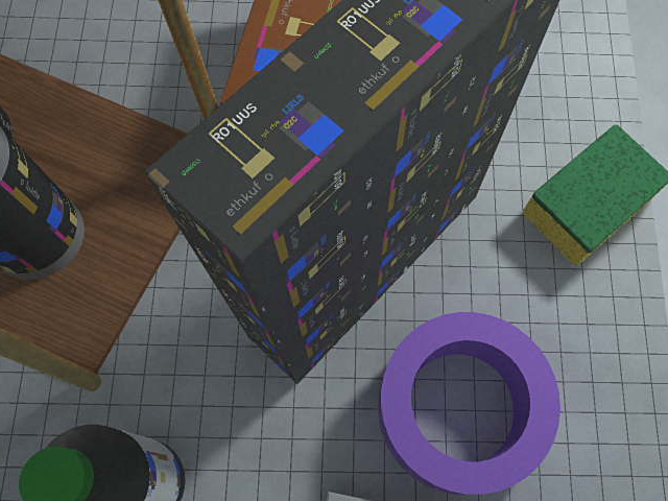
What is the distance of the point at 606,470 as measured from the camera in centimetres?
47.1

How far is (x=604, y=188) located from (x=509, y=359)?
0.488 feet

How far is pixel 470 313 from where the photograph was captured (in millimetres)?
460

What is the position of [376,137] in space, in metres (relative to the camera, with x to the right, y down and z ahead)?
(0.015, -0.041, 0.254)

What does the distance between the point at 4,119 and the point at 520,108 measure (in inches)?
15.73

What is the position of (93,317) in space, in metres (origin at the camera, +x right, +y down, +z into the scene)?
(-0.170, 0.048, 0.507)

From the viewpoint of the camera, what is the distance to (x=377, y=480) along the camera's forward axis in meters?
0.47

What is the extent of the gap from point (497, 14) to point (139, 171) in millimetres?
349

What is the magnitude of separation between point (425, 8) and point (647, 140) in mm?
1176

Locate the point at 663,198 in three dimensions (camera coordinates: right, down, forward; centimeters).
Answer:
(60.3, -9.5, 125.8)

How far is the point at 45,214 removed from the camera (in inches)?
18.30

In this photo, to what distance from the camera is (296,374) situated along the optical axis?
46.4cm

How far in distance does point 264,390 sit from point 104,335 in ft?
0.39

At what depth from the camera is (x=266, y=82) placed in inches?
10.18

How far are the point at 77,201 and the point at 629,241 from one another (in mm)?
418

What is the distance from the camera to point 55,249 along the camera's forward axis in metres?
0.50

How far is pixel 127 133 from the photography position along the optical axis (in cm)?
55.5

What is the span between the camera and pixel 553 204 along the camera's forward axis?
0.50 meters
